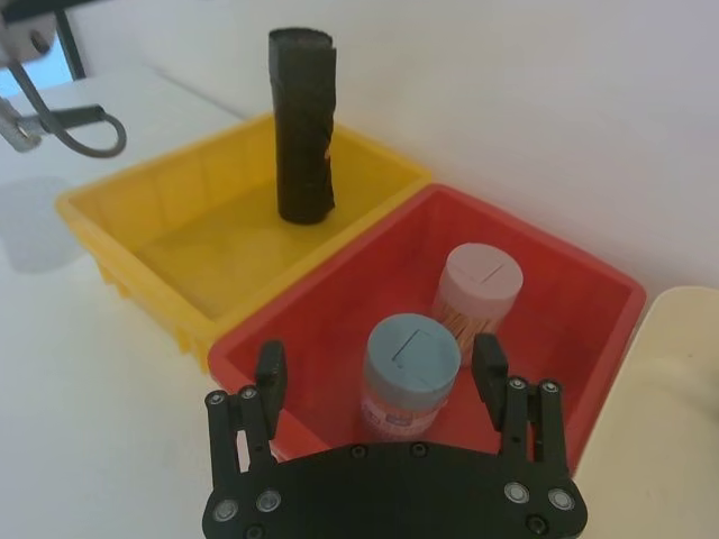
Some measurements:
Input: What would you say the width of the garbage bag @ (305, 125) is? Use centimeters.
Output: Approx. 4.5 centimeters.
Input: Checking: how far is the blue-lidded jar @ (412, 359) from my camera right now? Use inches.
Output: Approx. 8.9 inches.
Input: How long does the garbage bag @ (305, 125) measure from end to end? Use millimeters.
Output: Approx. 163 millimeters.
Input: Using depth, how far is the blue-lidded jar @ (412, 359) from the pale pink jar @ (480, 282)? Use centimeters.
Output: Approx. 7.6 centimeters.
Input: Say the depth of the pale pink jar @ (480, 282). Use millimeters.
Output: Approx. 271 millimeters.
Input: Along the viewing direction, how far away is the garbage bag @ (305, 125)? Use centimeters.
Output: Approx. 34.2 centimeters.
